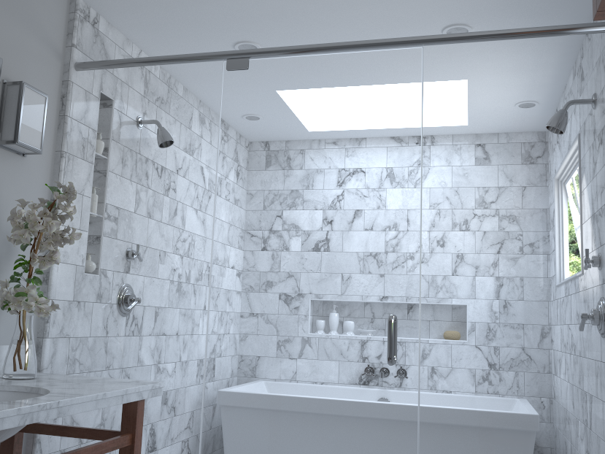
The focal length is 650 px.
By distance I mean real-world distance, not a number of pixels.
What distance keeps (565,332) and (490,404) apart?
3.06ft

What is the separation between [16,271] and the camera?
258cm

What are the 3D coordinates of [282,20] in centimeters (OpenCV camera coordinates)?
(-9, -99, 310)

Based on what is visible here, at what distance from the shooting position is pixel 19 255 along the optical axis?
2597 mm

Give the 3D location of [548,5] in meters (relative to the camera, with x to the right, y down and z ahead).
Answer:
(1.08, -0.98, 2.87)

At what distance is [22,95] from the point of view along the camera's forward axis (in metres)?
2.48

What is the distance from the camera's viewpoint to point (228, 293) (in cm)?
671

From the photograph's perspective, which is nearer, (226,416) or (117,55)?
(117,55)

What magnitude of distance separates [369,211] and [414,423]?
2.56 metres

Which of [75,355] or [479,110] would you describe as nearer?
[75,355]

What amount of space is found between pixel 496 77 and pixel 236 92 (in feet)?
9.24

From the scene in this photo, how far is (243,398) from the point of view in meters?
5.60

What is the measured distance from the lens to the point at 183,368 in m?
5.81

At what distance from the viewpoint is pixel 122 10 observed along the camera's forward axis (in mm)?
3042

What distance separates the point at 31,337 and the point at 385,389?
14.0 feet

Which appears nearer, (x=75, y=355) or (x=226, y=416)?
(x=75, y=355)

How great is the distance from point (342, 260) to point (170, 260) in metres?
1.82

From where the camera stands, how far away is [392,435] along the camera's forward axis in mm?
5234

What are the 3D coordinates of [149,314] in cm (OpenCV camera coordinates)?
(-136, 78, 575)

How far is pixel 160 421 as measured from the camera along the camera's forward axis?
5438 millimetres

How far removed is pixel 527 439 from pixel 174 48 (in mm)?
4082

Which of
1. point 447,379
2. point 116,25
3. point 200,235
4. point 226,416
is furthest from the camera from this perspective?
point 200,235

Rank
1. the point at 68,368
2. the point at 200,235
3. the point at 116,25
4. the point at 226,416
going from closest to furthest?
the point at 116,25 < the point at 68,368 < the point at 226,416 < the point at 200,235
